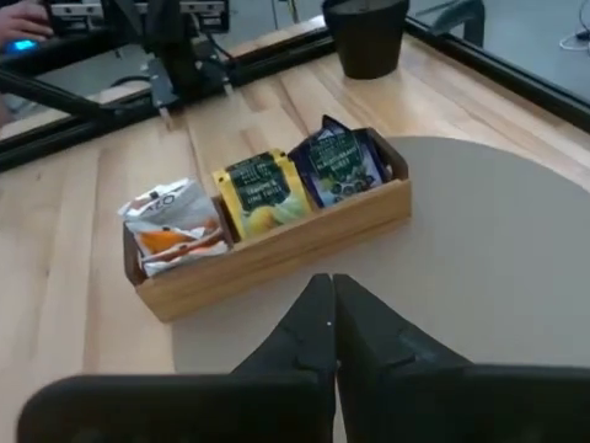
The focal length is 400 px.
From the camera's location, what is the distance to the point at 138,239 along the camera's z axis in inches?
12.64

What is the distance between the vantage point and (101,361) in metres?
0.330

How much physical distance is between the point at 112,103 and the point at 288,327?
2.220 feet

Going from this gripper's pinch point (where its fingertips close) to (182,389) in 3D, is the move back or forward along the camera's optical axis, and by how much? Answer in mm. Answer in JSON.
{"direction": "back", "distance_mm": 75}

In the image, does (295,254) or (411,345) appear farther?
(295,254)

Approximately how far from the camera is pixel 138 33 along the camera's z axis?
1.278 ft

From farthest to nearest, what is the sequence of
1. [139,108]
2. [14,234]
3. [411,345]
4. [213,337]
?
[139,108]
[14,234]
[213,337]
[411,345]

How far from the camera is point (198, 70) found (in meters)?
0.622

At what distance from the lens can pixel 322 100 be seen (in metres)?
0.561

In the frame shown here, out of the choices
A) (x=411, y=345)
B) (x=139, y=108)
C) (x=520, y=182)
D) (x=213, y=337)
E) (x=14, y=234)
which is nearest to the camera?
(x=411, y=345)

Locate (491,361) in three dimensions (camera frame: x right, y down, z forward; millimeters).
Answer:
(132, 94, 266)

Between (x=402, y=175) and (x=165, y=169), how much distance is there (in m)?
0.319

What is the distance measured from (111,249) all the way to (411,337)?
1.385 feet

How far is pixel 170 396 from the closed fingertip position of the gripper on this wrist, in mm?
78

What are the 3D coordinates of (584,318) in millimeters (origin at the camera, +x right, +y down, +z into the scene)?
(201, 67, 273)

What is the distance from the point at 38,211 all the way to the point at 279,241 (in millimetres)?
370

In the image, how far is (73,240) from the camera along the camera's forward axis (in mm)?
454

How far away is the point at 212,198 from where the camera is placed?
366mm

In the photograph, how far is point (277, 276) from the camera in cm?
35.4

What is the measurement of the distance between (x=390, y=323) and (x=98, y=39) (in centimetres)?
101.4

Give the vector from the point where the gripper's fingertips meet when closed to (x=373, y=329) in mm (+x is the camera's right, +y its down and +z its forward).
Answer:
(4, 0, -36)

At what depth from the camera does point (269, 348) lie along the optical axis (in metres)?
0.065

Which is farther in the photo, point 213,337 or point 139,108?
point 139,108

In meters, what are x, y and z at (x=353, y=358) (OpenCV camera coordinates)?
(0.012, 0.027, 0.078)

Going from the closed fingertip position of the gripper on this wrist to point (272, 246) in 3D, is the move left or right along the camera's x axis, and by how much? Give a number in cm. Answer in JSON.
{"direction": "left", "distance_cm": 2.9}

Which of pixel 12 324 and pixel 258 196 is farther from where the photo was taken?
pixel 12 324

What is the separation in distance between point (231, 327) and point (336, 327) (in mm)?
266
